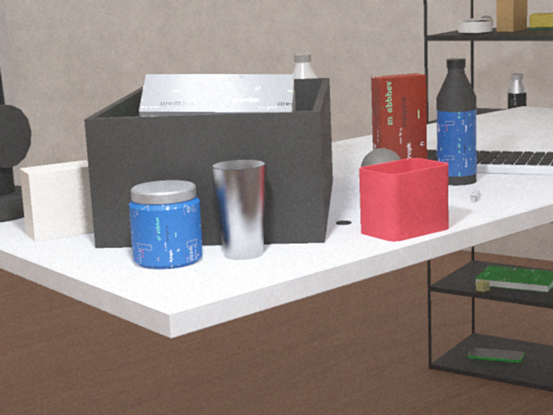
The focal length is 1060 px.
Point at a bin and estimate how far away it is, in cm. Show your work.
Location: (403, 199)
Endpoints: (360, 201), (448, 198)
Size in pixels = √((448 − 360)² + (201 − 198)²) = 88 px
True size ≈ 11.5 cm
Depth = focal length × true size ÷ size in pixels = 1060 × 11.5 ÷ 88 = 138.5 cm
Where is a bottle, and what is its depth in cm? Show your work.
Location: (457, 124)
Endpoints: (456, 58), (456, 185)
Size in pixels = 185 − 58 = 127 px
True size ≈ 19.8 cm
Depth = focal length × true size ÷ size in pixels = 1060 × 19.8 ÷ 127 = 165.3 cm
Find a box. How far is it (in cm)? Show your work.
Location: (57, 201)
Endpoints: (53, 164), (60, 237)
Size in pixels = √((60 − 53)² + (237 − 164)²) = 73 px
True size ≈ 10.0 cm
Depth = focal length × true size ÷ size in pixels = 1060 × 10.0 ÷ 73 = 145.2 cm
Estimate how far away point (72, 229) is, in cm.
145.1
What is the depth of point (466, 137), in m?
1.65
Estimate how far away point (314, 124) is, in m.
1.32
